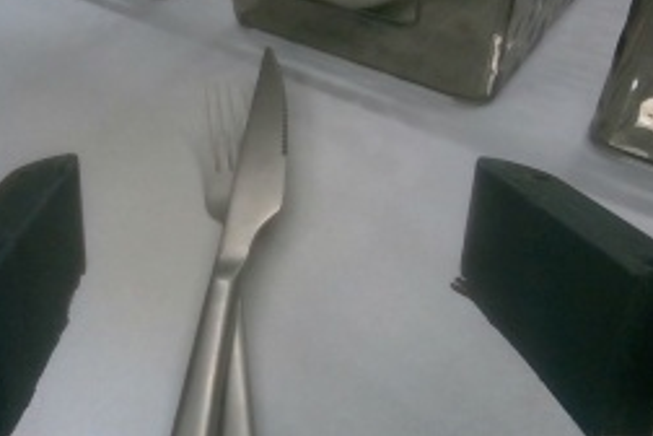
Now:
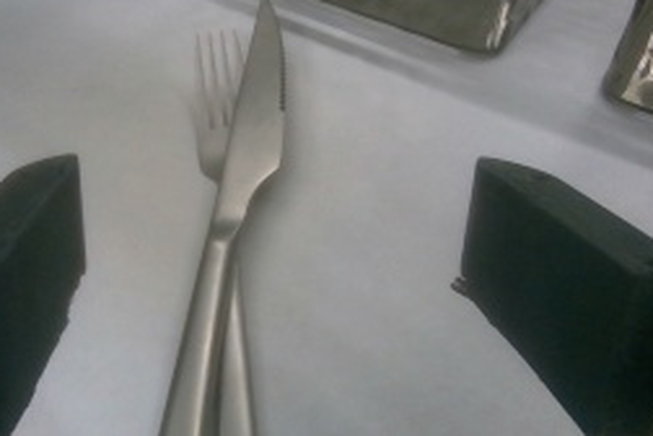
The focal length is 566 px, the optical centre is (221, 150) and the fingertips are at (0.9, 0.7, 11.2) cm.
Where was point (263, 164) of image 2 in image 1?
[265, 206]
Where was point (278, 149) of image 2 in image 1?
[280, 191]
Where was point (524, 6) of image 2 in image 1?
[513, 56]
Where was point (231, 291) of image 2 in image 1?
[235, 327]
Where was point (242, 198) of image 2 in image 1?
[245, 237]
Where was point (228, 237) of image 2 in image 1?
[231, 275]
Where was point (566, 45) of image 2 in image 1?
[555, 93]
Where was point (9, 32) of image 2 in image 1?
[27, 77]
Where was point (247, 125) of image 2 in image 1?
[251, 168]
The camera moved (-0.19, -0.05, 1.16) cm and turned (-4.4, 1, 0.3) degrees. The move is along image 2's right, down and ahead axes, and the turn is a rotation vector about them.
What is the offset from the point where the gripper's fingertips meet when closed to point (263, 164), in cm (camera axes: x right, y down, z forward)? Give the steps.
Match in image 1: (265, 206)
Lens distortion: small
Corrected for the turn = (265, 206) rotated by (4.4, -1, -0.3) degrees = (255, 162)
Parallax in x = 255 - 263 = -8 px, too small to triangulate
Estimated depth ≈ 19.8 cm
Right of the camera = (x - centre x) × depth / focal length = (263 - 221) × 19.8 / 566 = 1.5 cm
Down from the camera = (y - centre y) × depth / focal length = (164 - 150) × 19.8 / 566 = 0.5 cm
Offset = (right, down, depth) - fingertips = (1.5, 0.5, 19.8) - (0.9, 0.7, 11.2) = (0.6, -0.2, 8.6) cm
Would closing now pinch that exact spot? no
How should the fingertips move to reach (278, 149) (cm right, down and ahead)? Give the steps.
Match in image 1: (280, 191)
Lens distortion: small
Corrected for the turn = (280, 191) rotated by (4.4, -1, -0.3) degrees = (270, 147)
Parallax in x = 270 - 278 = -8 px, too small to triangulate
Estimated depth ≈ 20.1 cm
Right of the camera = (x - centre x) × depth / focal length = (278 - 221) × 20.1 / 566 = 2.0 cm
Down from the camera = (y - centre y) × depth / focal length = (149 - 150) × 20.1 / 566 = 0.0 cm
Offset = (right, down, depth) - fingertips = (2.0, 0.0, 20.1) - (0.9, 0.7, 11.2) = (1.1, -0.7, 8.9) cm
Would closing now pinch that exact spot? no
